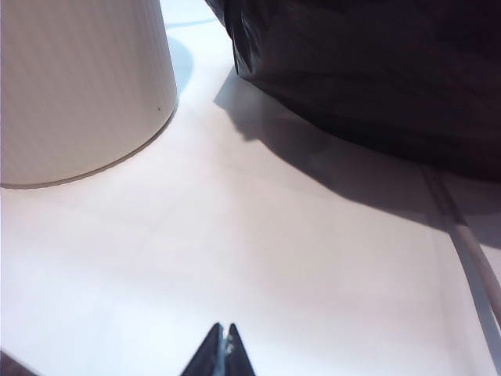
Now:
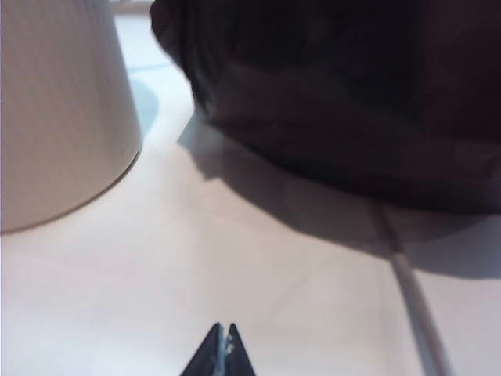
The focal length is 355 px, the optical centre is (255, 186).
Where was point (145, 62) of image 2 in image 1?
[179, 18]
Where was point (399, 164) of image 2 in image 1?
[479, 123]
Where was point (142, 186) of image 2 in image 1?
[178, 145]
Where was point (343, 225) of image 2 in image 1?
[396, 193]
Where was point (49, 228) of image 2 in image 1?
[86, 183]
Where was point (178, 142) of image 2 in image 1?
[215, 100]
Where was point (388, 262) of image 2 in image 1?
[448, 234]
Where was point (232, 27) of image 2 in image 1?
out of view
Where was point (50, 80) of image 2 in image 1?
[87, 23]
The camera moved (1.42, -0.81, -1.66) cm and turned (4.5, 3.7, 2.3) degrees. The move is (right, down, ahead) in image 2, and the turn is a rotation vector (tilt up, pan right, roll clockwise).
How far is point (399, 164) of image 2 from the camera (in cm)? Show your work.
Match in image 1: (479, 123)
Lens distortion: small
Corrected for the turn = (479, 123) rotated by (-4.5, -3.7, -2.3) degrees = (444, 145)
Disparity in x = 444 - 399 = 45 px
Pixels from centre = 444 - 255 = 189 px
Depth = (focal length · move right - pixels from centre · move ahead) / disparity = (355 · 1.42 - 189 · (-1.66)) / 45 = (504.1 - (-313.74)) / 45 = 817.84 / 45 = 18.2 cm
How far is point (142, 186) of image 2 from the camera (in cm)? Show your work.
Match in image 1: (178, 145)
Lens distortion: small
Corrected for the turn = (178, 145) rotated by (-4.5, -3.7, -2.3) degrees = (153, 176)
Disparity in x = 153 - 142 = 11 px
Pixels from centre = 153 - 255 = -102 px
Depth = (focal length · move right - pixels from centre · move ahead) / disparity = (355 · 1.42 - (-102) · (-1.66)) / 11 = (504.1 - 169.32) / 11 = 334.78 / 11 = 30.4 cm
